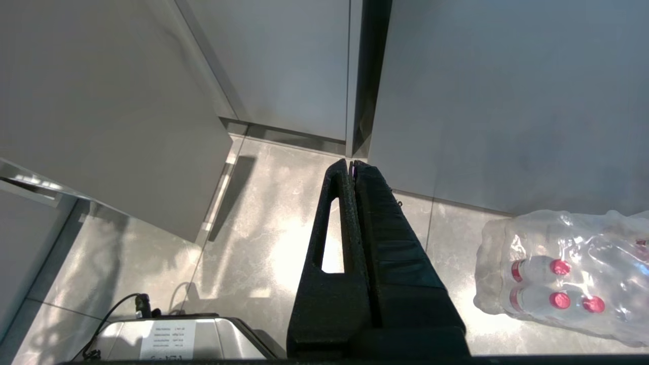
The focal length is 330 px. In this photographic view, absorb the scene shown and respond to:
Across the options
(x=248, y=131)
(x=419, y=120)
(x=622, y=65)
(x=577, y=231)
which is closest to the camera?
(x=622, y=65)

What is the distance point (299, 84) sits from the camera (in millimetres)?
676

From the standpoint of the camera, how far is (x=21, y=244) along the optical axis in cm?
74.8

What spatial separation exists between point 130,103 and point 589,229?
2.955 ft

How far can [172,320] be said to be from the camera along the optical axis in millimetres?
602

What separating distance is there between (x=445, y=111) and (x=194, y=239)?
63.6 centimetres

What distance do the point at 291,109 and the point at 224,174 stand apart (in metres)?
0.29

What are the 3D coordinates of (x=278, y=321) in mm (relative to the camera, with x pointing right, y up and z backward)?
(-125, -334, -799)

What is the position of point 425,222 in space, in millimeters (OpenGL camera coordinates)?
(252, -96, -852)

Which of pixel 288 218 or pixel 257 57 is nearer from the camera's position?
pixel 257 57

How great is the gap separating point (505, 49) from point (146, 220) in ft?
2.09

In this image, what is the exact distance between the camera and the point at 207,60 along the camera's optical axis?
2.208 ft

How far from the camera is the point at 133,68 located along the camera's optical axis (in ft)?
1.62

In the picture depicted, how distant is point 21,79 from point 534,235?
908mm

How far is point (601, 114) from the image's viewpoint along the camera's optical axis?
441 millimetres

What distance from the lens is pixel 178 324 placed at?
0.60m

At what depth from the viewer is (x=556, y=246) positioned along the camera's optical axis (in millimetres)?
683

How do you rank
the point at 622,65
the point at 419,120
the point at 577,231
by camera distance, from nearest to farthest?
the point at 622,65, the point at 419,120, the point at 577,231

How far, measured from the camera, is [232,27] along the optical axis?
1.873 feet

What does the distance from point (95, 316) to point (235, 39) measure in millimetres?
767

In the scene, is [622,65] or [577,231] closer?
[622,65]

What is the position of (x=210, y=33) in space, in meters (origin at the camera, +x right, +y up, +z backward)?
(-0.220, 0.281, -0.599)

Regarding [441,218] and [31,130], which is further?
[441,218]
